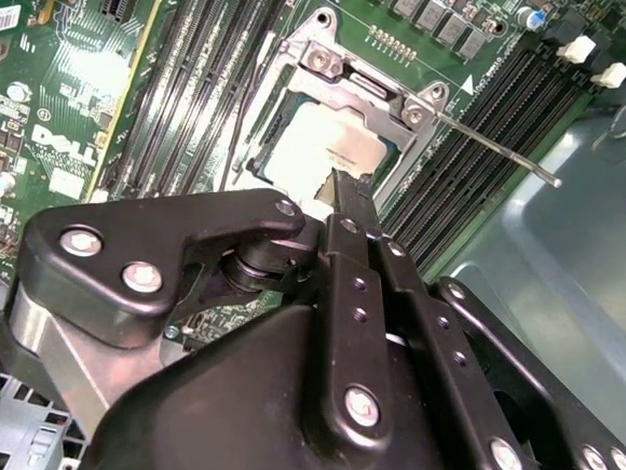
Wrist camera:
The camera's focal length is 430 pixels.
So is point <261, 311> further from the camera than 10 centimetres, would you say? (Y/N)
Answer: Y
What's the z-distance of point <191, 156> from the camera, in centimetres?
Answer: I'd say 18.4 centimetres.
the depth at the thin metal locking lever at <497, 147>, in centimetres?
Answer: 18.6 centimetres, roughly.
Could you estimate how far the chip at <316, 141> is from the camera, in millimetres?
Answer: It's roughly 178 millimetres from the lens.
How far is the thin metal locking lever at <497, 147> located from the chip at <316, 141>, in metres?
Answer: Around 0.079 metres, point to point.
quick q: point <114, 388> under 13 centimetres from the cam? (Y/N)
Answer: Y
